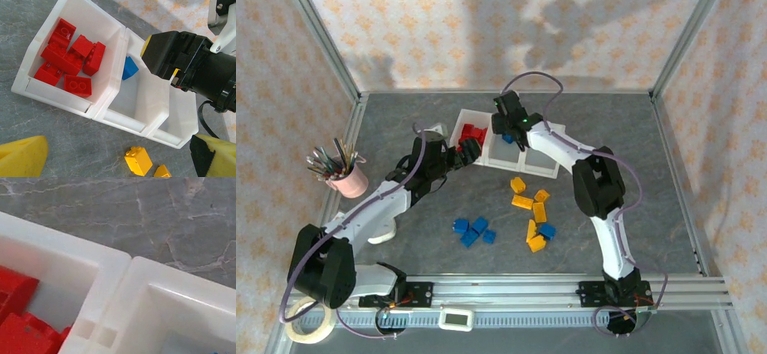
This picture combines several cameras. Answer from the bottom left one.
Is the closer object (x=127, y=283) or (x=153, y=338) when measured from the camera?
(x=127, y=283)

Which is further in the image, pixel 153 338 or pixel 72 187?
pixel 72 187

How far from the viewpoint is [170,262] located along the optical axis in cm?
22.8

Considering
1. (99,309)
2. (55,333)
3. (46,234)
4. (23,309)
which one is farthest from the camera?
(23,309)

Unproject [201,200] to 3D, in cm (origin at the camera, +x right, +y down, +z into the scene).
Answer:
(5.8, -4.4, 24.1)

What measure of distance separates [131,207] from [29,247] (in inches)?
4.05

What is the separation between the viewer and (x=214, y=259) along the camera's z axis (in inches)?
8.70

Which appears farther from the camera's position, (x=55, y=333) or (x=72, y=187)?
(x=72, y=187)

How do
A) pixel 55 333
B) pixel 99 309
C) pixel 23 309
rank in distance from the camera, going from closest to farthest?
pixel 99 309
pixel 55 333
pixel 23 309

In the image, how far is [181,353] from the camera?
19.8cm

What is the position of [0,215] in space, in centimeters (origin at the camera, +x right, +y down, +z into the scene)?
(-5.2, -2.2, 17.3)

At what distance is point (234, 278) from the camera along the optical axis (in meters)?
0.21

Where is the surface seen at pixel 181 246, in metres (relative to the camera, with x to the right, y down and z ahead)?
(0.041, -0.012, 0.231)

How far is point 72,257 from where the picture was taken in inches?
6.09

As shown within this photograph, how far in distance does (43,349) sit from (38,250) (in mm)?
54

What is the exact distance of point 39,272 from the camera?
0.21 meters

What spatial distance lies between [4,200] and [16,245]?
0.394ft

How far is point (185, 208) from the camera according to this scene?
0.24 m

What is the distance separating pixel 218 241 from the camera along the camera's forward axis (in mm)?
225

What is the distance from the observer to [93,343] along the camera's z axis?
0.444 feet

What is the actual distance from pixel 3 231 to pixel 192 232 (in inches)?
4.66

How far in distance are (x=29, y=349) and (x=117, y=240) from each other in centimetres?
9.3

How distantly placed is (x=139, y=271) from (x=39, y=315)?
0.11m
